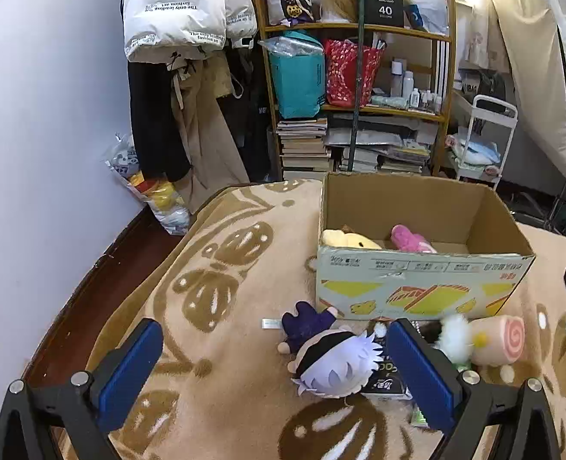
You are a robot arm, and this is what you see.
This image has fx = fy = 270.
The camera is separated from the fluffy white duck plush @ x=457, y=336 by 8.2 in.
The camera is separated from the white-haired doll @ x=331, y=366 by 8.0 in.
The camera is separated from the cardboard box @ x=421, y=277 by 8.7 in.
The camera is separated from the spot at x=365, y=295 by 9.8 in.
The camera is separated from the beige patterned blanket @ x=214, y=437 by 7.7 in.
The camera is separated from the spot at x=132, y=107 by 29.7 in.
